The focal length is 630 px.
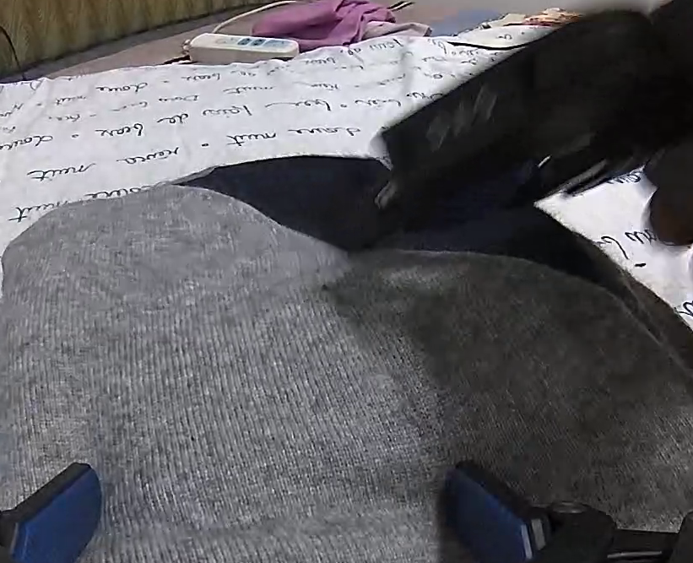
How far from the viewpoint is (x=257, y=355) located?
0.170 m

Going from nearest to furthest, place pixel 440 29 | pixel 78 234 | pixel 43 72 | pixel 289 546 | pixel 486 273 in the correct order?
pixel 289 546 → pixel 486 273 → pixel 78 234 → pixel 43 72 → pixel 440 29

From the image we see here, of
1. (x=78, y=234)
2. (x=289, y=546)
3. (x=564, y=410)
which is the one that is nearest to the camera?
(x=289, y=546)

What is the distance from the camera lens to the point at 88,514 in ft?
0.394

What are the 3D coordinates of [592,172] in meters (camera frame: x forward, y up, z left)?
(0.172, 0.032, -0.072)

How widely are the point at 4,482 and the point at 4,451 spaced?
0.42 inches

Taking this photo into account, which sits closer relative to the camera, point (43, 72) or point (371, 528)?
point (371, 528)

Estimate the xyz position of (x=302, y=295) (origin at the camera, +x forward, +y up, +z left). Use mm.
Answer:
(192, -4, 13)

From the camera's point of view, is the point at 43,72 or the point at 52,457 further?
the point at 43,72

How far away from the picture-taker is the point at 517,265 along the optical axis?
0.620 feet

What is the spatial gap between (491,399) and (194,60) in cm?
88.6

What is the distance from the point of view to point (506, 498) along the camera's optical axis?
0.376 feet

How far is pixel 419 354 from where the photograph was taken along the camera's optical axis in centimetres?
17.1

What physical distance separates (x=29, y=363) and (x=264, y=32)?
95.2 cm

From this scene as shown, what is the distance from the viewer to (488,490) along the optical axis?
12.0 centimetres

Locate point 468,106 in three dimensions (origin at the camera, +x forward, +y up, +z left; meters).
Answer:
(0.152, 0.043, -0.031)

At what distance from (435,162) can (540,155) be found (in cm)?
2.7

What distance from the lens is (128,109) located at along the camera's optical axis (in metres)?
0.492

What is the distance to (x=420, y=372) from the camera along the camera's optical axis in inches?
6.55

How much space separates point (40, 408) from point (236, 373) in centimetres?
5.4

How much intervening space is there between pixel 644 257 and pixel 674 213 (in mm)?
123

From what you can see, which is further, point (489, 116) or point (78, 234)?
point (78, 234)

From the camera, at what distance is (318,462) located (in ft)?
0.478
